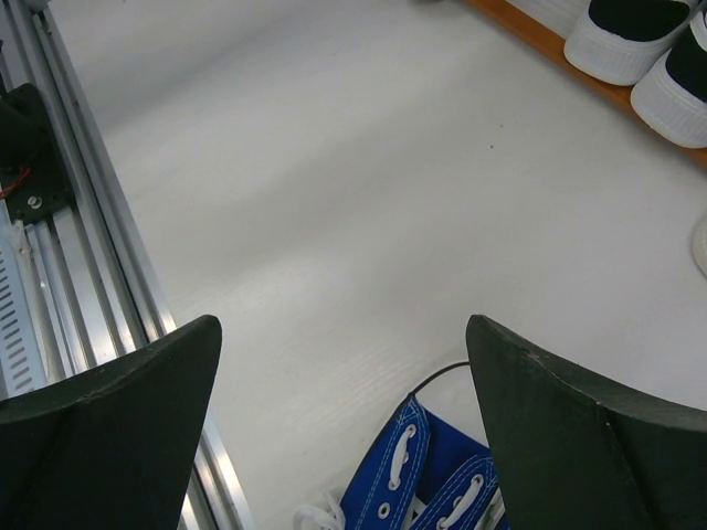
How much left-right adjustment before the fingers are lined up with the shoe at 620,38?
8.3 inches right
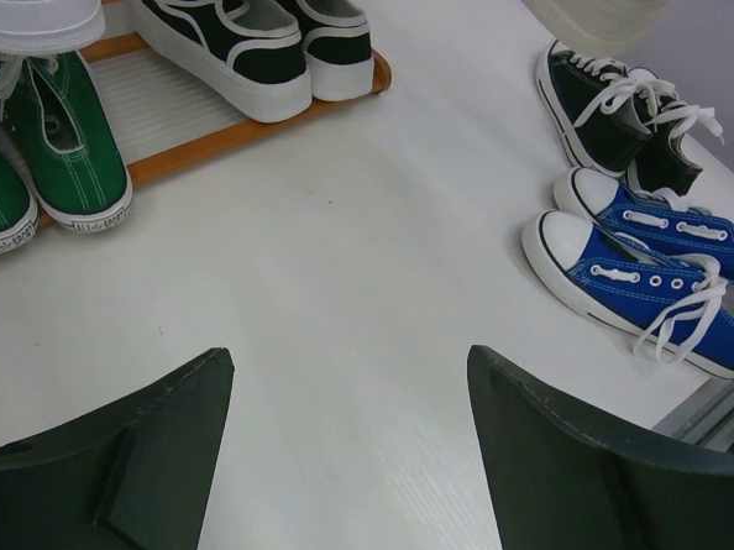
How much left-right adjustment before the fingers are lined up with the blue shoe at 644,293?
10.8 inches right
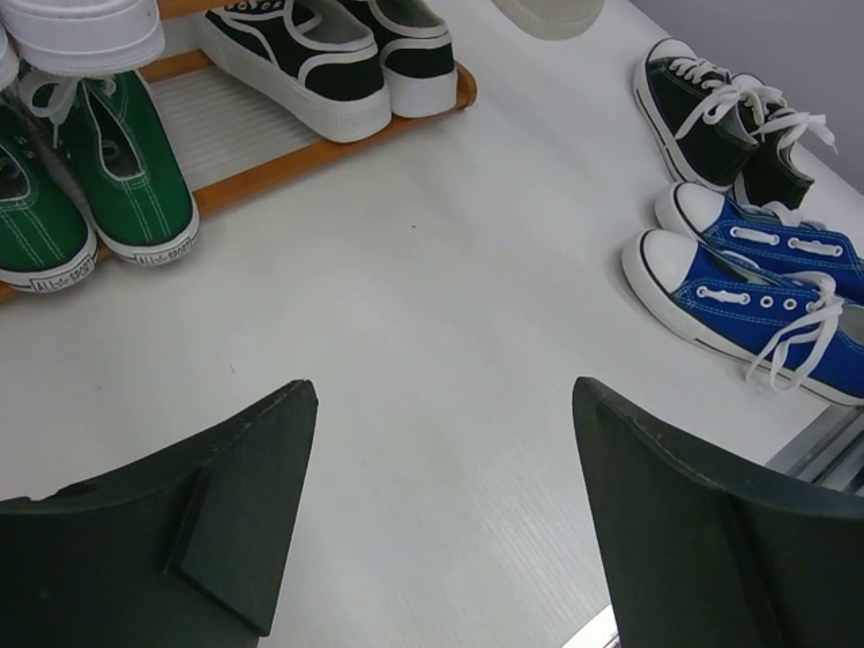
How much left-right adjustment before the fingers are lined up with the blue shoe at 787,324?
11.4 inches right
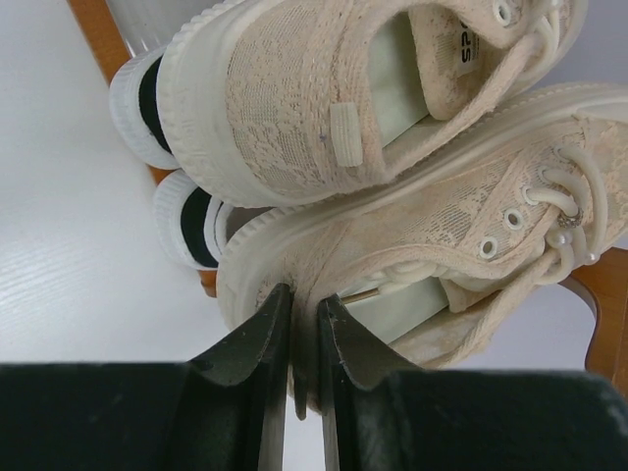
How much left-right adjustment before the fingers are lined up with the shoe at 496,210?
2.6 inches right
